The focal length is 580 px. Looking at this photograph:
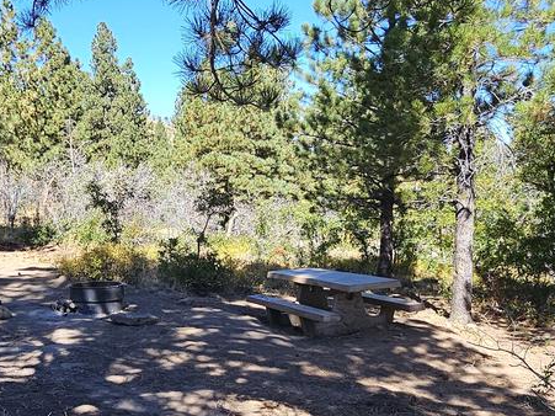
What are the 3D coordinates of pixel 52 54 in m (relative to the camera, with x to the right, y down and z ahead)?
(-10.23, -6.67, 24.88)

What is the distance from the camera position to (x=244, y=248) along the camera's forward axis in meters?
14.5

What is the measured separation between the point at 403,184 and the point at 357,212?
1.45m

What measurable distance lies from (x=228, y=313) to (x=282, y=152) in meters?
4.60

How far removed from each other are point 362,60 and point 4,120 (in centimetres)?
815

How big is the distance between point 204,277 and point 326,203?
2.47 metres

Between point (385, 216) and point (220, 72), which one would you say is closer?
point (220, 72)

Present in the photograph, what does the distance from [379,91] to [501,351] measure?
11.9ft

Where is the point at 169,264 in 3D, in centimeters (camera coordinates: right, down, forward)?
(-200, 101, 986)

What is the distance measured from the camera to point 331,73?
32.0ft

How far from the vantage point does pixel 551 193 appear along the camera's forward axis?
895cm

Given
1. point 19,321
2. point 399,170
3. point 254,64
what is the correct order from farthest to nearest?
1. point 399,170
2. point 19,321
3. point 254,64

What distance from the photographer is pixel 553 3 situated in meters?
7.04

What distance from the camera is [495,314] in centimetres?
918

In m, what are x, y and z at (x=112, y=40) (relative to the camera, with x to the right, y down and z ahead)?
(-10.13, -9.69, 33.83)

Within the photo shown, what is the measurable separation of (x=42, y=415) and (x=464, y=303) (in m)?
6.06

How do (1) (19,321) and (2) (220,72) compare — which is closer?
(2) (220,72)

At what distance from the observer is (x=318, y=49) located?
953 cm

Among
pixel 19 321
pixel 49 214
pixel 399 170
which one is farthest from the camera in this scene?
pixel 49 214

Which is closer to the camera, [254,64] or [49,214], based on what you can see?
[254,64]

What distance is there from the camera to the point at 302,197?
1131 cm

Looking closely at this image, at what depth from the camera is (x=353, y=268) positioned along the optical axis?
11.6 meters

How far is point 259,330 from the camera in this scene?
684 centimetres
